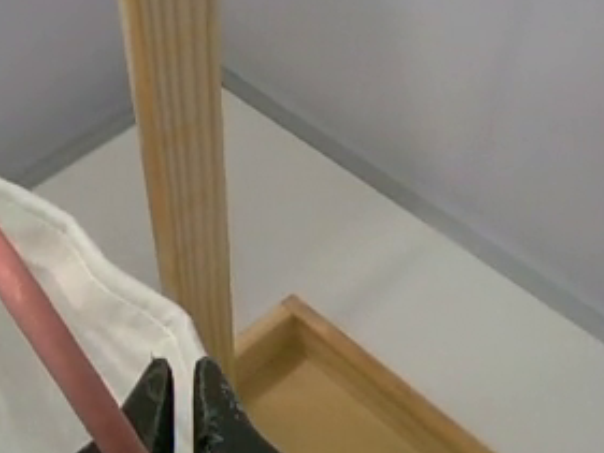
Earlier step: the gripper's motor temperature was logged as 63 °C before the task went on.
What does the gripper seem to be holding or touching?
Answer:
White cloth
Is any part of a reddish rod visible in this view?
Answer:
Yes, at the lower left
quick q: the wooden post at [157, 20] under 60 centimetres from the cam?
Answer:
Yep
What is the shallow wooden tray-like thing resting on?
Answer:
A white surface
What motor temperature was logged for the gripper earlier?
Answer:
63 °C
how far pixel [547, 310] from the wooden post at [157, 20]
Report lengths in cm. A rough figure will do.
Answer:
53
